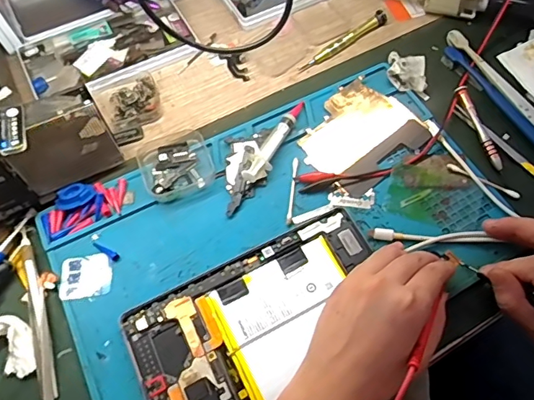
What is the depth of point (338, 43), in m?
0.540
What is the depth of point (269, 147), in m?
0.459
